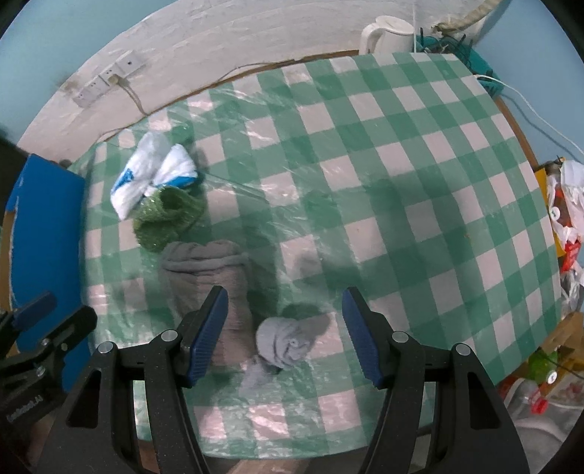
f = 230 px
the point at (418, 139) distance from viewpoint = 203 millimetres
line length the point at (415, 358) to the point at (337, 151) = 195 millimetres
the point at (319, 110) z distance from camera = 218 millimetres
Euclidean distance the point at (418, 139) to the point at (288, 363) = 243 millimetres
shallower of the point at (415, 358) and the point at (205, 64) = the point at (415, 358)
the point at (337, 151) z distance from camera = 212 millimetres
the point at (297, 106) depth = 220 millimetres
